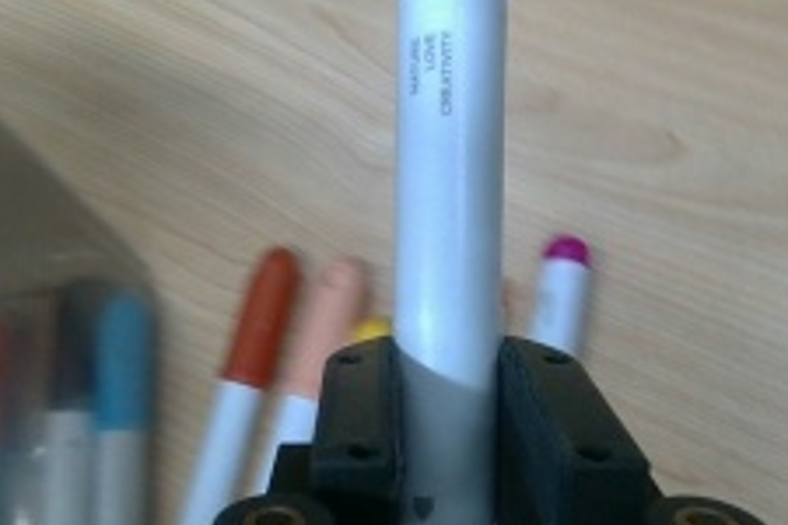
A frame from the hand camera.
- grip width for the blue cap at (127,330): 18 millimeters
- the blue cap at (127,330) longest dimension: 45 millimeters
